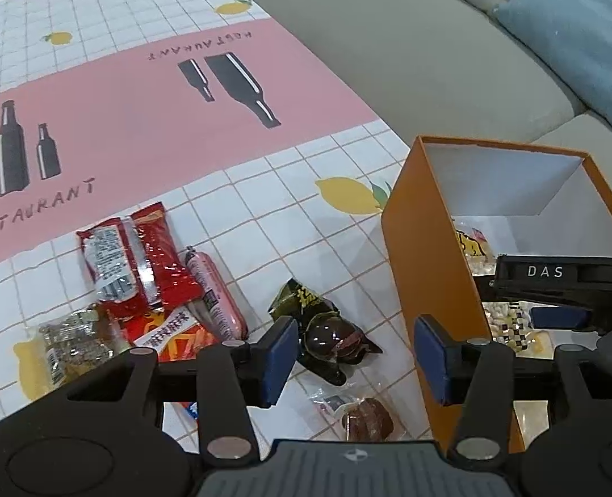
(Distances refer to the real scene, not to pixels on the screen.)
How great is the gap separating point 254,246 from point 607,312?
28.4cm

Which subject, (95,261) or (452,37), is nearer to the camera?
(95,261)

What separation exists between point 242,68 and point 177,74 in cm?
8.6

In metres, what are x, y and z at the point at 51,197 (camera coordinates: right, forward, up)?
(-0.259, 0.371, 0.047)

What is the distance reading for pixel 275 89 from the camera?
502 mm

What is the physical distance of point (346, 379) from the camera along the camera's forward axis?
1.012 ft

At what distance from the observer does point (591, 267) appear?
0.186 meters

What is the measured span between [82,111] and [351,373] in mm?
419

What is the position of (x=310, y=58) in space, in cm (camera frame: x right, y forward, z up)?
(0.1, 55.2, 26.5)

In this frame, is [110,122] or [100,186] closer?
[100,186]

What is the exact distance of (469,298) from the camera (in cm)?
25.1

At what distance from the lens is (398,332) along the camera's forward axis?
1.145 feet

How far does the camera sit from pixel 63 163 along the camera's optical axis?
0.396 m

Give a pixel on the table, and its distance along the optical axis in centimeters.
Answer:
[125,118], 44.2 centimeters

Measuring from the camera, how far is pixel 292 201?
40.9cm

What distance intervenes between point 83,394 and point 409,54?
2.120 feet

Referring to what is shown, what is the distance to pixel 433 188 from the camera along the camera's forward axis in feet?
0.975

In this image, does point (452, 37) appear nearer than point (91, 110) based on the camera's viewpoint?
No
